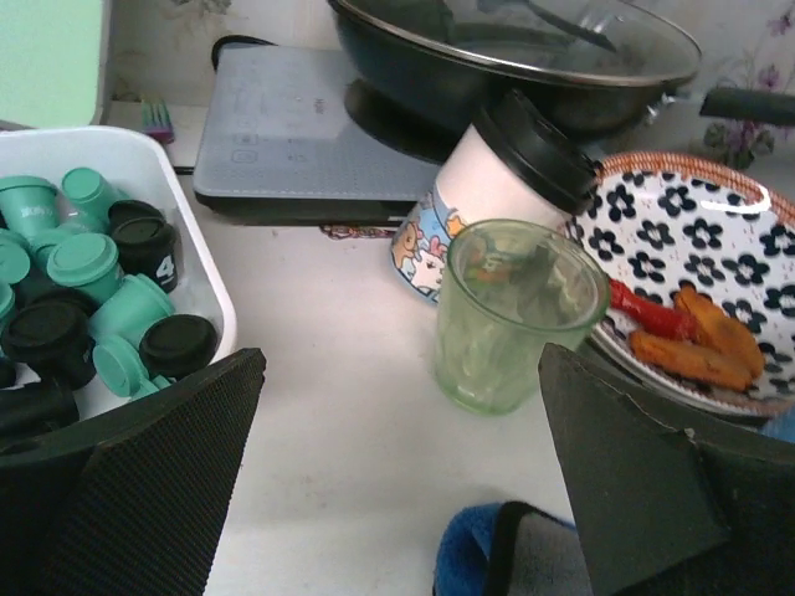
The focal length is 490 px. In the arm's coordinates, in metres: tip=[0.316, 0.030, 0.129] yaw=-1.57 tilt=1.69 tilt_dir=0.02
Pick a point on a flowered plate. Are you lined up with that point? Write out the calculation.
Flowered plate: at (672, 222)
Where the gripper would land if it went straight down: (359, 523)
Offset right in the image ≈ 0.219 m
Offset up in the image ≈ 0.212 m
Image right, in the arm's axes = (cos(yaw), sin(yaw)) = (cos(-1.57), sin(-1.57)) = (0.001, -1.000)
Image up, in the arm's axes = (-sin(yaw), cos(yaw)) = (1.000, 0.001)
Move = offset right × image right + offset up × image up = 0.219 × (0.001, -1.000) + 0.212 × (1.000, 0.001) = (0.212, -0.219) m
Goal = tip + move = (0.316, 0.030) + (0.212, -0.219) = (0.528, -0.189) m
Distance to move = √(0.212² + (-0.219)²) = 0.305 m
Lined up (within 0.02 m)? 0.305 ≥ 0.02, so no
